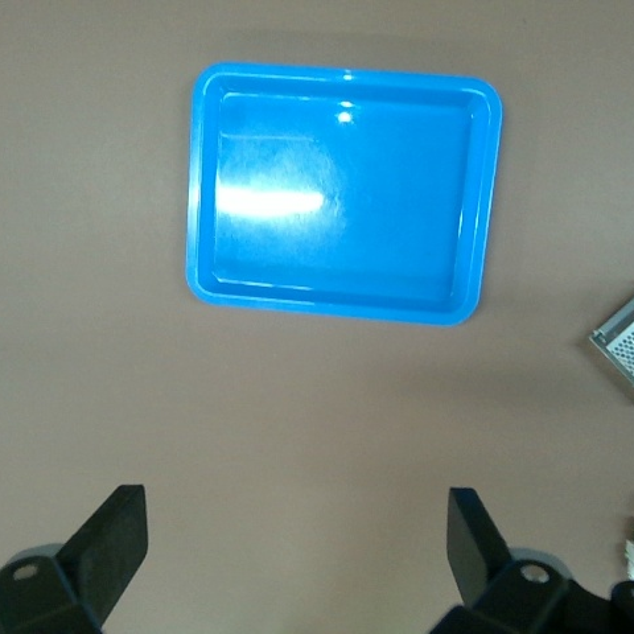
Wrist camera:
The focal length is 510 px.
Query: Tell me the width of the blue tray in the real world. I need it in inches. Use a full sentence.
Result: Side to side, the width of the blue tray is about 13 in.
